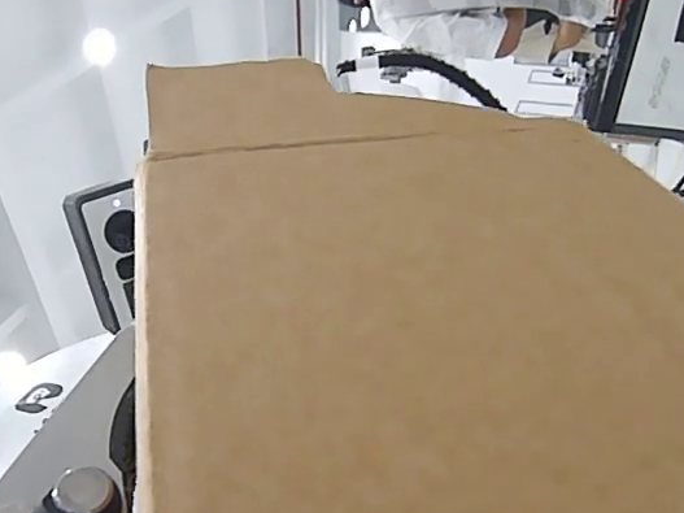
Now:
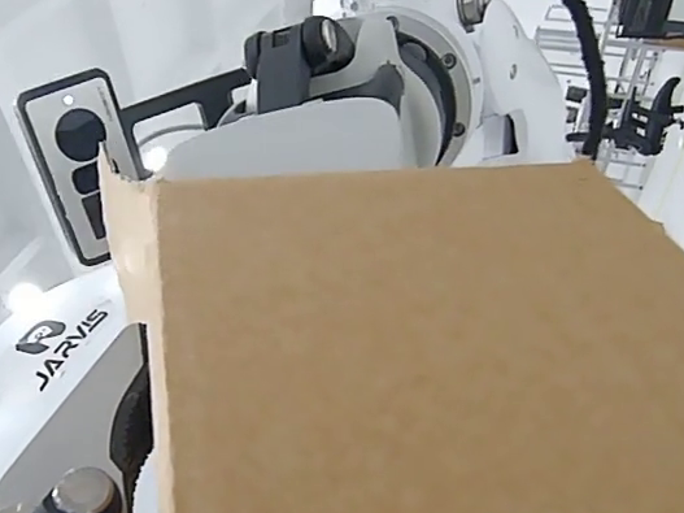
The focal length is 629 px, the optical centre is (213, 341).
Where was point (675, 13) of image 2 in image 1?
[622, 116]
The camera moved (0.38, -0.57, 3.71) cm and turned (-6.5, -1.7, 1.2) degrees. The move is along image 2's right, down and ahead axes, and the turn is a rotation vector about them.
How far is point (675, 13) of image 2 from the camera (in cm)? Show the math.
Same point in image 1: (622, 116)
Lens distortion: too large to triangulate
Estimated depth ≈ 74.8 cm
